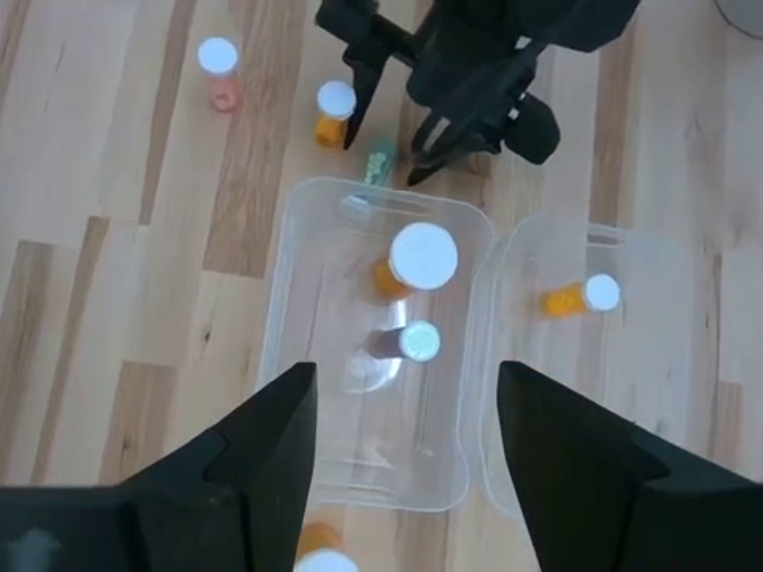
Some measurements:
Query: To set a cup at the far left of the pair in the image, next to which object should it go, the small bottle located at (216, 54) or the white cap located at (425, 251)?
Result: the small bottle
Query: If a banner gradually covered the image from the bottom up, which of the small bottle located at (216, 54) or the white cap located at (425, 251) would be hidden first?
Result: the white cap
Query: A bar sliding in from the right side of the image would reach which one last, the small bottle located at (216, 54) or the white cap located at (425, 251)?
Result: the small bottle
Query: Using screen coordinates where y increases downward, is the dy needed to move a cursor from the white cap located at (425, 251) to the small bottle located at (216, 54) negative or positive?
Result: negative
